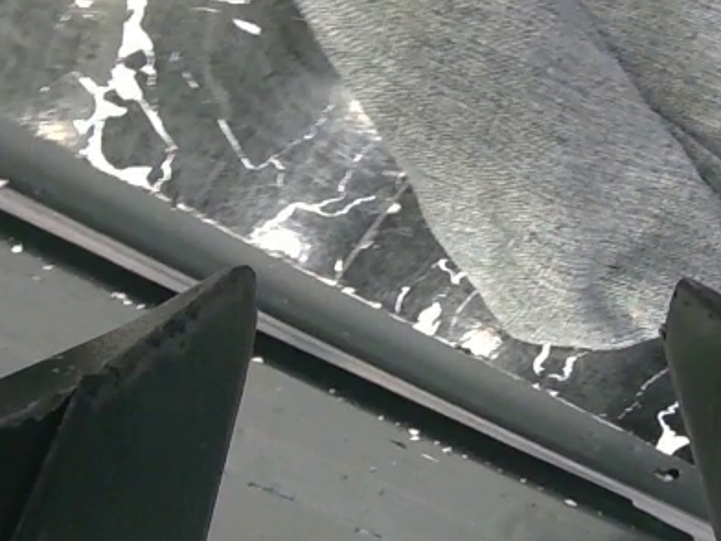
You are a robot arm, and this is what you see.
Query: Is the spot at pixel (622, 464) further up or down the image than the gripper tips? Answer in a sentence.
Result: The spot at pixel (622, 464) is further down in the image.
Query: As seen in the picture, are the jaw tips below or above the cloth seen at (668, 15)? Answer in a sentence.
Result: In the picture, the jaw tips are below the cloth seen at (668, 15).
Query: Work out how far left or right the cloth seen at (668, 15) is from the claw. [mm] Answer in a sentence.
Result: The side offset from the fingertips to the cloth seen at (668, 15) works out to 53 mm right.
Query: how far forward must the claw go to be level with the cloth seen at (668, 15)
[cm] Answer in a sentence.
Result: For the fingertips to be even with the cloth seen at (668, 15), the arm must advance 6.7 cm.
